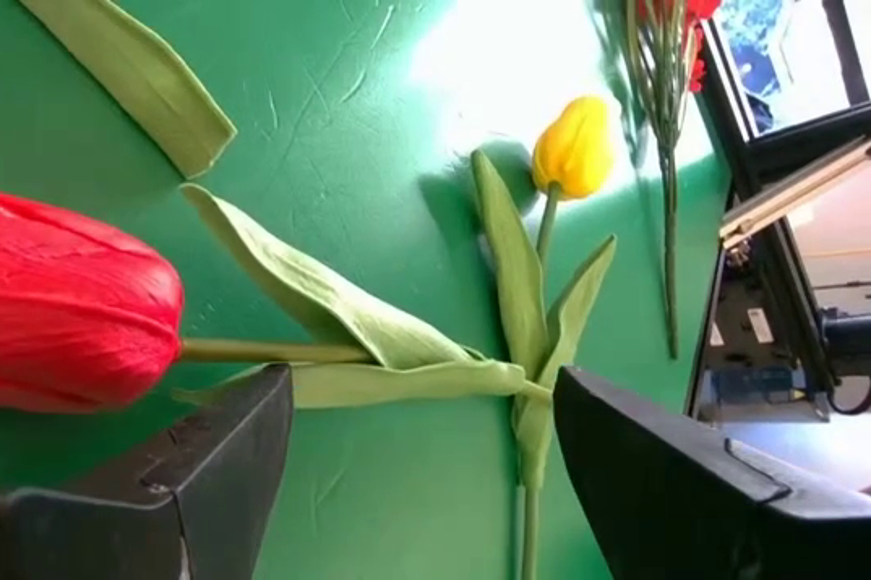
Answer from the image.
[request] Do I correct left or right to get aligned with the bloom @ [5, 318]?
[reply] left
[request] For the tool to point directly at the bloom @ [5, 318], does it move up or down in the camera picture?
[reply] up
